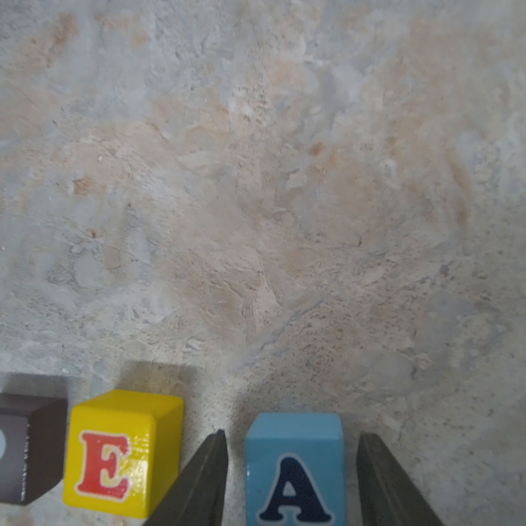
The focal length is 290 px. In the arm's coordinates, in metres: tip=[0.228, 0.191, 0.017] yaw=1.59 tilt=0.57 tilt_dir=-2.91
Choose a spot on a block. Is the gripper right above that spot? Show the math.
Block: pixel (294, 442)
Where the gripper would land: (294, 447)
Error right in the picture ≈ 0.001 m
Error up in the picture ≈ 0.006 m
Picture right, in the arm's axes = (cos(yaw), sin(yaw)) = (cos(1.59), sin(1.59)) = (-0.019, 1.000)
Picture up, in the arm's axes = (-sin(yaw), cos(yaw)) = (-1.000, -0.019)
Move = error right · picture right + error up · picture up = 0.001 · (-0.019, 1.000) + 0.006 · (-1.000, -0.019) = (-0.006, 0.001) m
Goal = tip + move = (0.228, 0.191) + (-0.006, 0.001) = (0.222, 0.192) m
Length of the move = √((-0.006)² + 0.001²) = 0.006 m
Lined up (within 0.02 m)? 0.006 < 0.02, so yes
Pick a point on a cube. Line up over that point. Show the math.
Cube: pixel (8, 441)
Where the gripper would land: (294, 447)
Error right in the picture ≈ -0.098 m
Error up in the picture ≈ -0.001 m
Picture right, in the arm's axes = (cos(yaw), sin(yaw)) = (cos(1.59), sin(1.59)) = (-0.019, 1.000)
Picture up, in the arm's axes = (-sin(yaw), cos(yaw)) = (-1.000, -0.019)
Move = error right · picture right + error up · picture up = -0.098 · (-0.019, 1.000) + (-0.001) · (-1.000, -0.019) = (0.003, -0.098) m
Goal = tip + move = (0.228, 0.191) + (0.003, -0.098) = (0.231, 0.093) m
Length of the move = √(0.003² + (-0.098)²) = 0.098 m
Lined up before moving (within 0.02 m)? 0.098 ≥ 0.02, so no
